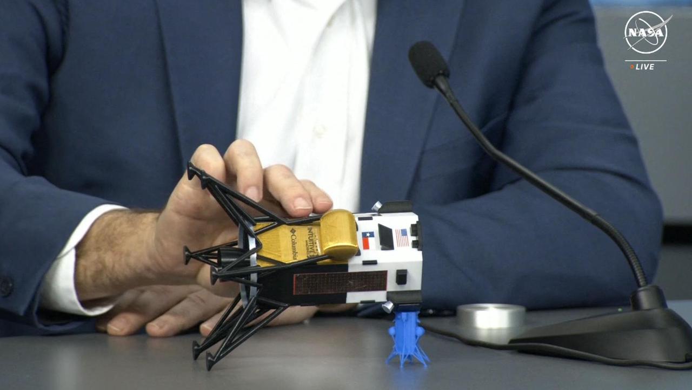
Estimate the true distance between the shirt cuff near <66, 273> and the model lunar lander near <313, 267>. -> approx. 300 mm
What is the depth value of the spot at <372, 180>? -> approx. 1239 mm
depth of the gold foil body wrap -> approx. 751 mm
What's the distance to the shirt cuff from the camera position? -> approx. 964 mm
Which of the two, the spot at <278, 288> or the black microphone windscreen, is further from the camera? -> the black microphone windscreen
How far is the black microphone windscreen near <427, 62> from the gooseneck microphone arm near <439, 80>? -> approx. 18 mm
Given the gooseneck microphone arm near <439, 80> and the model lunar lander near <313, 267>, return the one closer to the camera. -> the model lunar lander
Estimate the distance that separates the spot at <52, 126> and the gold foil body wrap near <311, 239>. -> approx. 573 mm
